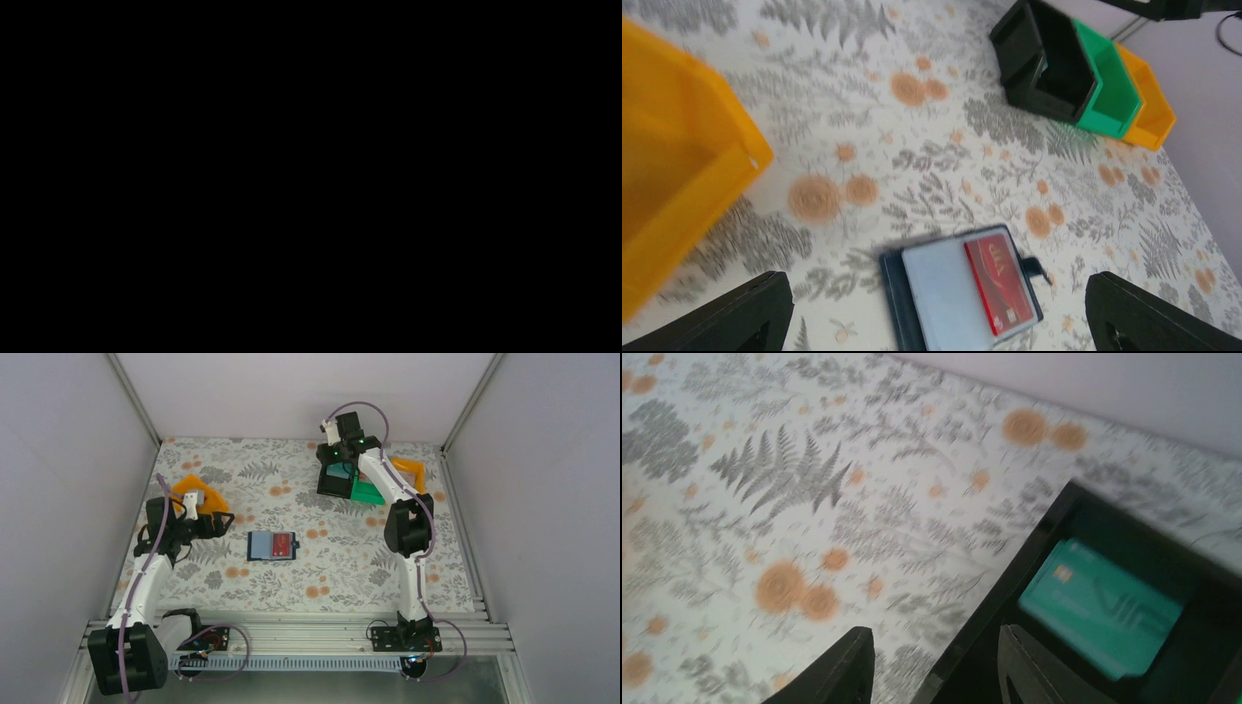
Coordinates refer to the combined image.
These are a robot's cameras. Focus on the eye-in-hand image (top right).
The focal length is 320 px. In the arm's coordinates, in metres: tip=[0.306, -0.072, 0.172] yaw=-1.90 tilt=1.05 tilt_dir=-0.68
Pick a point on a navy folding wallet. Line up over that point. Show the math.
Navy folding wallet: pixel (929, 281)
Spot straight below the gripper: (819, 326)
Offset right in the image ≈ 0.077 m
Offset up in the image ≈ 0.035 m
Image right, in the arm's axes = (cos(yaw), sin(yaw)) = (cos(-1.90), sin(-1.90)) = (-0.323, -0.946)
Image up, in the arm's axes = (-sin(yaw), cos(yaw)) = (0.946, -0.323)
Move = offset right × image right + offset up × image up = 0.077 × (-0.323, -0.946) + 0.035 × (0.946, -0.323) = (0.008, -0.084) m
Target = tip + move = (0.306, -0.072) + (0.008, -0.084) = (0.314, -0.156) m
Length of the move = √(0.008² + (-0.084)²) = 0.084 m
Lined up before the move (within 0.02 m)? 0.084 ≥ 0.02, so no
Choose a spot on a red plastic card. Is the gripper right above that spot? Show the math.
Red plastic card: pixel (995, 281)
Spot straight below the gripper: (819, 326)
Offset right in the image ≈ 0.152 m
Offset up in the image ≈ 0.044 m
Image right, in the arm's axes = (cos(yaw), sin(yaw)) = (cos(-1.90), sin(-1.90)) = (-0.323, -0.946)
Image up, in the arm's axes = (-sin(yaw), cos(yaw)) = (0.946, -0.323)
Move = offset right × image right + offset up × image up = 0.152 × (-0.323, -0.946) + 0.044 × (0.946, -0.323) = (-0.007, -0.158) m
Target = tip + move = (0.306, -0.072) + (-0.007, -0.158) = (0.299, -0.230) m
Length of the move = √((-0.007)² + (-0.158)²) = 0.158 m
Lined up (within 0.02 m)? 0.158 ≥ 0.02, so no
